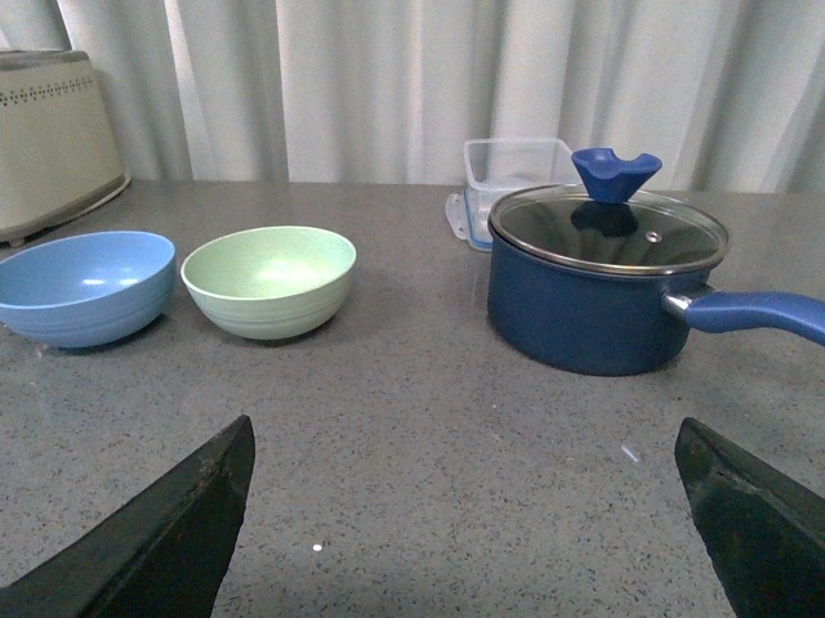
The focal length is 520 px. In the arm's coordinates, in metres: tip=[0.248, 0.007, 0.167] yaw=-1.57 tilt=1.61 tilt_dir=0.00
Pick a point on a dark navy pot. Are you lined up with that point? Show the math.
Dark navy pot: at (602, 285)
Where the gripper would land if lowered straight down: below the picture
Offset right in the picture ≈ 0.109 m
Offset up in the picture ≈ 0.217 m
Picture right, in the arm's axes = (cos(yaw), sin(yaw)) = (cos(-1.57), sin(-1.57)) = (0.001, -1.000)
Picture up, in the arm's axes = (-sin(yaw), cos(yaw)) = (1.000, 0.001)
Move = offset right * picture right + offset up * picture up = 0.109 * (0.001, -1.000) + 0.217 * (1.000, 0.001) = (0.217, -0.109) m
Target = tip + move = (0.248, 0.007) + (0.217, -0.109) = (0.465, -0.102) m
Distance to move = sqrt(0.217^2 + (-0.109)^2) = 0.243 m
Lined up (within 0.02 m)? 0.243 >= 0.02, so no
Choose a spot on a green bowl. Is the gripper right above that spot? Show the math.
Green bowl: at (268, 280)
Where the gripper would land if lowered straight down: below the picture
Offset right in the picture ≈ -0.142 m
Offset up in the picture ≈ 0.346 m
Picture right, in the arm's axes = (cos(yaw), sin(yaw)) = (cos(-1.57), sin(-1.57)) = (0.001, -1.000)
Picture up, in the arm's axes = (-sin(yaw), cos(yaw)) = (1.000, 0.001)
Move = offset right * picture right + offset up * picture up = -0.142 * (0.001, -1.000) + 0.346 * (1.000, 0.001) = (0.346, 0.142) m
Target = tip + move = (0.248, 0.007) + (0.346, 0.142) = (0.594, 0.149) m
Distance to move = sqrt(0.346^2 + 0.142^2) = 0.374 m
Lined up (within 0.02 m)? 0.374 >= 0.02, so no
